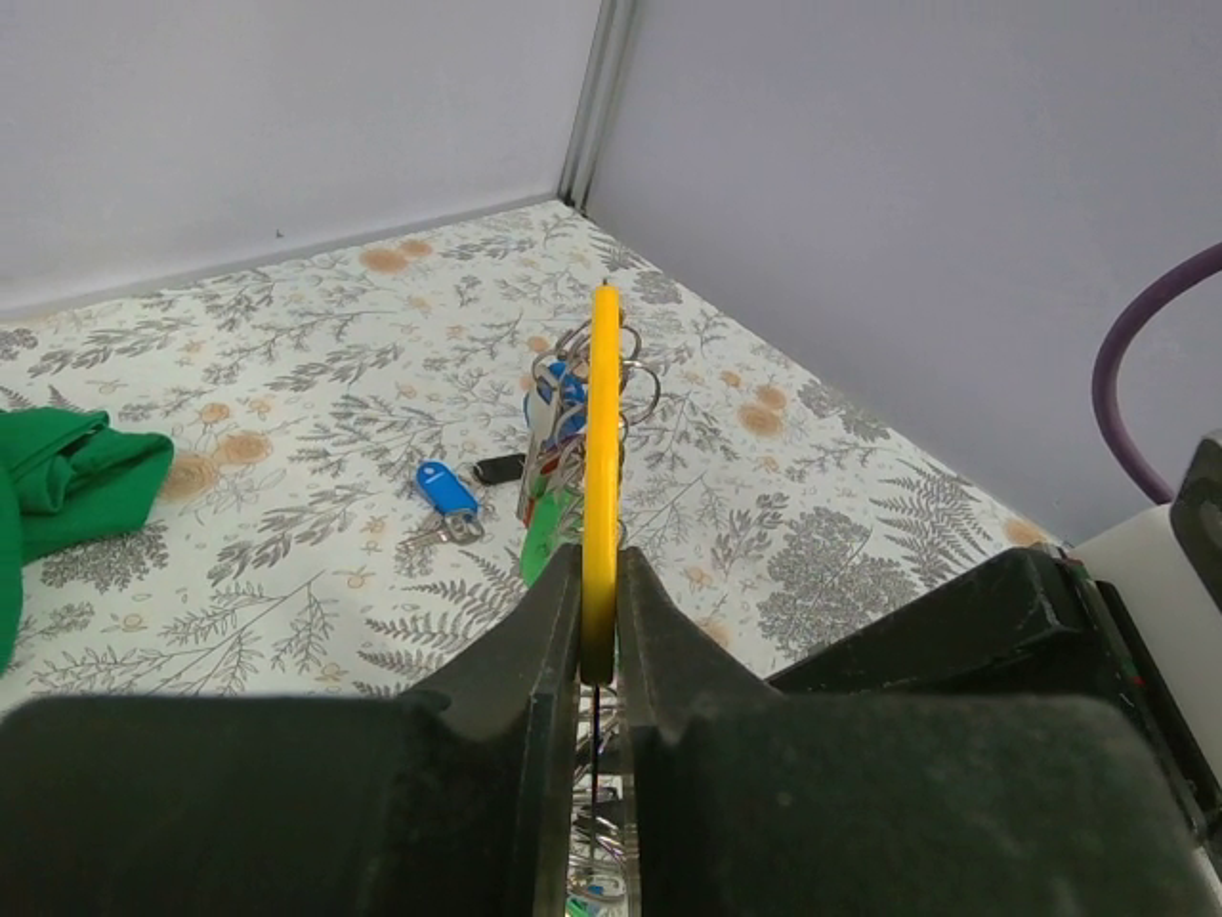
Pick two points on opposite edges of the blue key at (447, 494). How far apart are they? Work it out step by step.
Real size ≈ 4.2 cm
Edge pixels: (421, 464), (464, 513)
Size in pixels = √((464 - 421)² + (513 - 464)²) = 65 px
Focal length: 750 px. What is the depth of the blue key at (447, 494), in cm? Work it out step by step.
Depth = focal length × real size / size in pixels = 750 × 4.2 / 65 = 48.5 cm
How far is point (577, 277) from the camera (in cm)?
71.4
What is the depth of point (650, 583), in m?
0.121
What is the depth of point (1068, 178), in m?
0.567
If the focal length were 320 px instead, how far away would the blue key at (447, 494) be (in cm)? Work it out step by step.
Depth = focal length × real size / size in pixels = 320 × 4.2 / 65 = 20.7 cm
